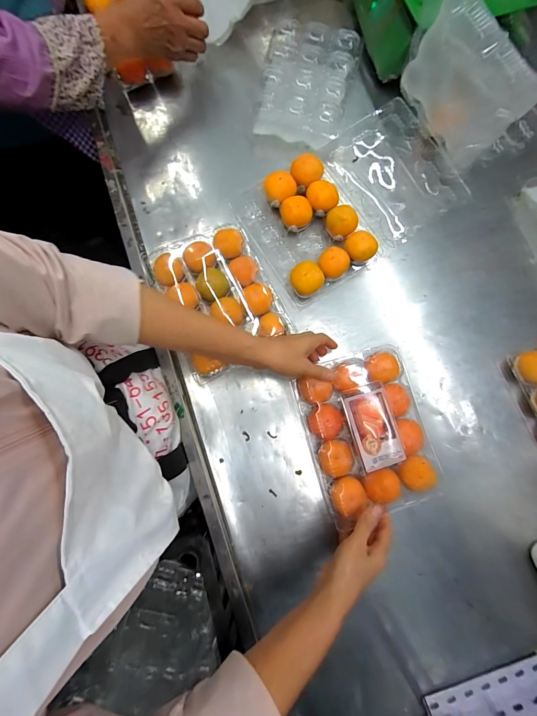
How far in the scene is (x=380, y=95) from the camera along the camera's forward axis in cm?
55.5

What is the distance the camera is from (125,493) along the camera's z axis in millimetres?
263

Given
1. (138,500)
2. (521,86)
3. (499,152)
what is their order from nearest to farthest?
1. (138,500)
2. (521,86)
3. (499,152)

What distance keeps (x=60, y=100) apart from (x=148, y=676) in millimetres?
844

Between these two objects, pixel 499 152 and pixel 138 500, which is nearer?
pixel 138 500

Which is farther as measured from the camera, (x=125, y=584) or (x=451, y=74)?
(x=451, y=74)

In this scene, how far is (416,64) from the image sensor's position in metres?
0.454

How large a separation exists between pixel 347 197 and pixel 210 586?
24.22 inches

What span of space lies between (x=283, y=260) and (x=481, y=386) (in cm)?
38.0

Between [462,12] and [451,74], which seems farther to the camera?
[451,74]

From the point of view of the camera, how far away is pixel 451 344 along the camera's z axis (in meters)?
0.497

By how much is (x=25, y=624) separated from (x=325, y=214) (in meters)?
0.559

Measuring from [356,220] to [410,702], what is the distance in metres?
0.679

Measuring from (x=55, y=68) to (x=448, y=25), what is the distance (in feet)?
1.736

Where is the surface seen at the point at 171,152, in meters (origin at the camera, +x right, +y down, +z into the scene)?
(-0.178, -0.381, 0.550)

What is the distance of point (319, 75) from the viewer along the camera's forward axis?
1.704 ft

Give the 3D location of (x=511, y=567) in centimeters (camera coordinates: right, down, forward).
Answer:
(34.9, 29.8, 45.0)

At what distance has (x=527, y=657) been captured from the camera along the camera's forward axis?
0.434 metres

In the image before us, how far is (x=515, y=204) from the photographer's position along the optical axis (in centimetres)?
51.9

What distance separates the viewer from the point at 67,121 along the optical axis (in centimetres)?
53.4

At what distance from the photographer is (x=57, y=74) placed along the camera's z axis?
41.2 centimetres

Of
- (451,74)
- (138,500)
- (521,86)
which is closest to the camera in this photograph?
(138,500)

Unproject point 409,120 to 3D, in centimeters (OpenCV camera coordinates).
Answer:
(24.2, -40.9, 49.9)
